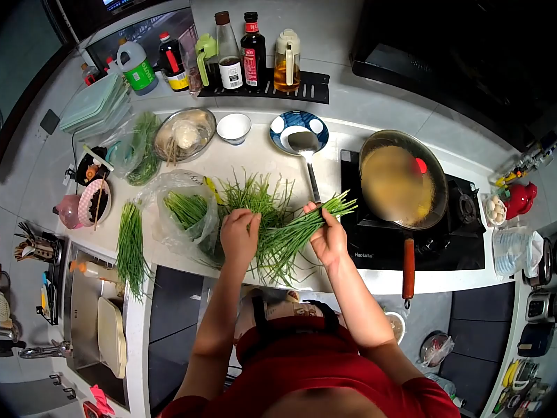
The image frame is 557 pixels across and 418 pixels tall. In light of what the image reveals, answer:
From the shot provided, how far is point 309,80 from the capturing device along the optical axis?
587 millimetres

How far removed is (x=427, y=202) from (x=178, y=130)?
0.892 m

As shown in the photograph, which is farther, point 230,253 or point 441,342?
point 441,342

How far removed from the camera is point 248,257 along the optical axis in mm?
405

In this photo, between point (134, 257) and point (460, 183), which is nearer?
point (134, 257)

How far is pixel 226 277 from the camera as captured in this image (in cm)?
38.3

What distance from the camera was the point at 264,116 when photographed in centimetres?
78.8

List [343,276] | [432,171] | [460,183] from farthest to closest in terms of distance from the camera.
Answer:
[460,183] > [432,171] > [343,276]

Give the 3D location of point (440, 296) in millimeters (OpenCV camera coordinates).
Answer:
(1385, 735, 1317)

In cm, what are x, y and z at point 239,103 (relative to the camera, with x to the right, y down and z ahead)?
(-15.1, -41.1, 75.4)

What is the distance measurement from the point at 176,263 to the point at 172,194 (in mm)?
245

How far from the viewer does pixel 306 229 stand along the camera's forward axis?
1.483ft

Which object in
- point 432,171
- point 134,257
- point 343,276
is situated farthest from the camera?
point 134,257

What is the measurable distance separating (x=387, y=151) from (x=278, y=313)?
1.806ft

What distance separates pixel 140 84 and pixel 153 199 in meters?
0.505

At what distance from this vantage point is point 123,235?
2.031 ft

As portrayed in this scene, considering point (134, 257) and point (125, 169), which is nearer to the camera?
point (125, 169)

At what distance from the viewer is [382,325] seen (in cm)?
33.9

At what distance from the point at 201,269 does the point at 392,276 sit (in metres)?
0.622

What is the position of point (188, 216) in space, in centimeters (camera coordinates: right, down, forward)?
(-28.9, 2.3, 65.0)

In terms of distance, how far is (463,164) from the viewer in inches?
33.64

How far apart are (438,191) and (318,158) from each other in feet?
1.476

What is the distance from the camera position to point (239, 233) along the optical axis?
407 mm
